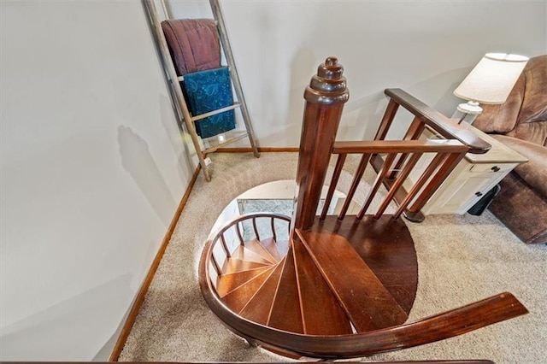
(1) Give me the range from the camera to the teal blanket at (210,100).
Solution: Around 191.0 cm.
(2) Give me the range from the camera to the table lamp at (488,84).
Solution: Around 157.7 cm.
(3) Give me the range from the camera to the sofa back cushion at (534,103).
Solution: Around 184.6 cm.
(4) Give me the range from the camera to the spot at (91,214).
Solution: Around 112.4 cm.
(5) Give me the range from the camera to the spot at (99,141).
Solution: Around 116.0 cm.
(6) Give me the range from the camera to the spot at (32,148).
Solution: Around 91.9 cm.
